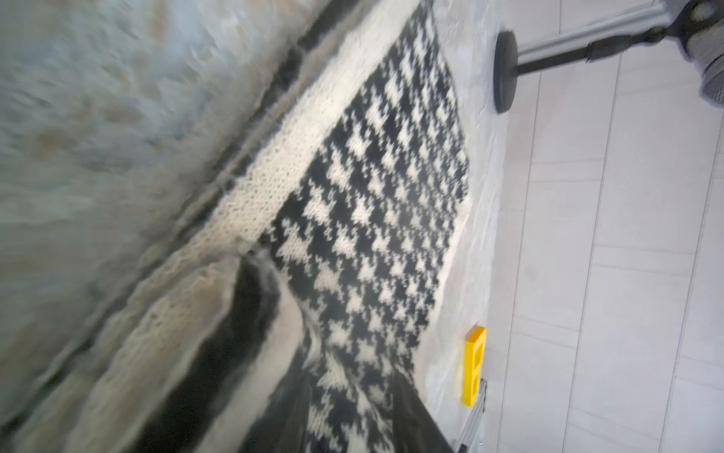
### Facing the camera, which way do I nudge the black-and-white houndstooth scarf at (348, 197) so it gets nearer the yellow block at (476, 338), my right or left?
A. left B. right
A.

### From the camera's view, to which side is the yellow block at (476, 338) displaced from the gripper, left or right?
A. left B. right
B.

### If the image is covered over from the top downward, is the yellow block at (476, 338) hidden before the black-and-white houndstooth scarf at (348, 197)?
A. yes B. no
B.

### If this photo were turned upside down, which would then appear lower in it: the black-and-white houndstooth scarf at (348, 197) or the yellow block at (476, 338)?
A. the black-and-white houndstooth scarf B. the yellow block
A.

